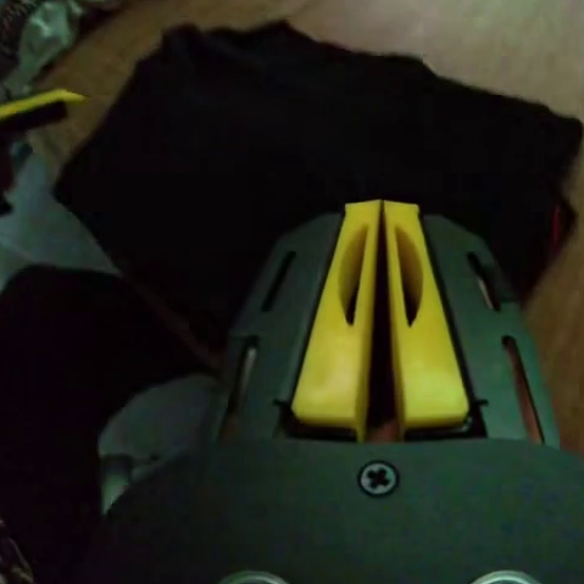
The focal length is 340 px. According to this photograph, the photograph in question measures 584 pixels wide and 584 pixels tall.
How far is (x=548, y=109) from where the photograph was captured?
0.696ft

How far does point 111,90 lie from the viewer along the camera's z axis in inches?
17.13

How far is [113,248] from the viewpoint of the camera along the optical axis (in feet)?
1.078

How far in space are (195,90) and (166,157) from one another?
0.093 metres

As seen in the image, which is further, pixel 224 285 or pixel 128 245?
pixel 128 245

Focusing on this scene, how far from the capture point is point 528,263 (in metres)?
0.195

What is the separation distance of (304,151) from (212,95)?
14.6cm

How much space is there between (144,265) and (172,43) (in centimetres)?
31.1

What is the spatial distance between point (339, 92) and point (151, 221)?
220 millimetres

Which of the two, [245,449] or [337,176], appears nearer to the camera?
[245,449]

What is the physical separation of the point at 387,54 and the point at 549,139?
0.640 ft

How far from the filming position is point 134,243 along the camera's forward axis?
1.040 feet

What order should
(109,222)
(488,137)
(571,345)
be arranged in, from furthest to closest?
(109,222) → (488,137) → (571,345)

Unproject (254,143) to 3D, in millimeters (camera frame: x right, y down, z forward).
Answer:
(-40, -135, 298)

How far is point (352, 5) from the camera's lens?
328 mm

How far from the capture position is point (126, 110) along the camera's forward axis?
0.377m

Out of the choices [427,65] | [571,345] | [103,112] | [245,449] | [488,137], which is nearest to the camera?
[245,449]

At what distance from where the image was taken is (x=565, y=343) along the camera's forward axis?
19.1cm

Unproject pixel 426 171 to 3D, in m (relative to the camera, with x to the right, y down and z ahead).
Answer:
(0.104, -0.094, 0.240)

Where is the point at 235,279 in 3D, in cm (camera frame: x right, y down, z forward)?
(-4.4, -0.9, 27.0)

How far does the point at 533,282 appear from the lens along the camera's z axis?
202 mm

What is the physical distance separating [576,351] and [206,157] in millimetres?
357

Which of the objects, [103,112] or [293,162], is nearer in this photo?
[293,162]
